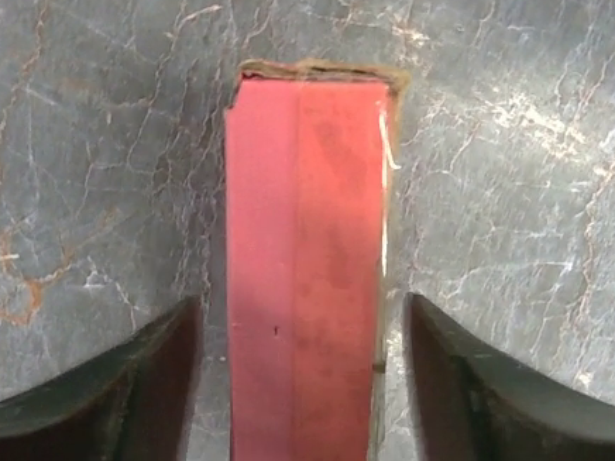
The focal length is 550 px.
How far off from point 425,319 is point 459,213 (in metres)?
0.057

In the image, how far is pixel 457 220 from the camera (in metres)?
0.171

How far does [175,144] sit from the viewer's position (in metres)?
0.164

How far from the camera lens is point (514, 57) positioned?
0.528ft

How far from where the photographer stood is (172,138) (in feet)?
0.536

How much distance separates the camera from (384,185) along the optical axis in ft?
0.277

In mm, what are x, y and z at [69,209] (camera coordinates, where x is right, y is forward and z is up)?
(-72, 167, 6)

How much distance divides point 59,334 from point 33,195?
0.148 feet

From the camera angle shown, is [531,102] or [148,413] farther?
[531,102]

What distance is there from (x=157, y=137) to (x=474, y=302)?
0.111 m

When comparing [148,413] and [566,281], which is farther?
[566,281]

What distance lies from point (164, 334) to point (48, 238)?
0.077m

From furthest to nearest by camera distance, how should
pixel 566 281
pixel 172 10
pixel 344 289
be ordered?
pixel 566 281, pixel 172 10, pixel 344 289

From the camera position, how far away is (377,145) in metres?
0.083

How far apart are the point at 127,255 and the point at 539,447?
0.448 ft

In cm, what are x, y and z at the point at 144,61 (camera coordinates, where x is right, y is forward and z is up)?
(-4.6, 15.8, 4.8)

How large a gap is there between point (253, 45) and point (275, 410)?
106 mm

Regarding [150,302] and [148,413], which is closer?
[148,413]

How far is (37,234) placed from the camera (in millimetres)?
168

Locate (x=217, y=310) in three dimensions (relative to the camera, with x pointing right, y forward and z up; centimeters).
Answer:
(-2.8, 17.5, -2.5)

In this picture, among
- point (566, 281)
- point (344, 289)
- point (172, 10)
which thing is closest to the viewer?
point (344, 289)

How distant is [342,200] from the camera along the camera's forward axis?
0.278 feet

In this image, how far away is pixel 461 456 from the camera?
0.093 m
